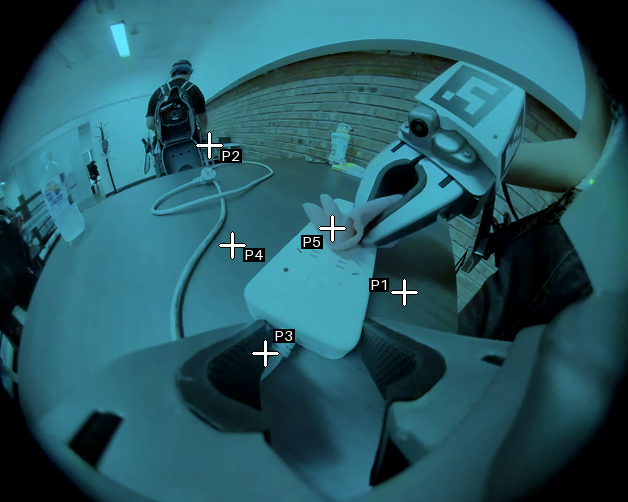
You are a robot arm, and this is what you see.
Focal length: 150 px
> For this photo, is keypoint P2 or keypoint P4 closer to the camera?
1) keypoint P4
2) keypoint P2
1
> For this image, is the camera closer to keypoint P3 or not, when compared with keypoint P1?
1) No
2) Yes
2
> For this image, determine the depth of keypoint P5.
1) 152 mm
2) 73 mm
1
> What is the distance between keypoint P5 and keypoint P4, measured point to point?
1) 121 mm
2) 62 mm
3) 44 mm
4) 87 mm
1
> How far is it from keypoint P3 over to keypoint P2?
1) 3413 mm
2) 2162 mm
2
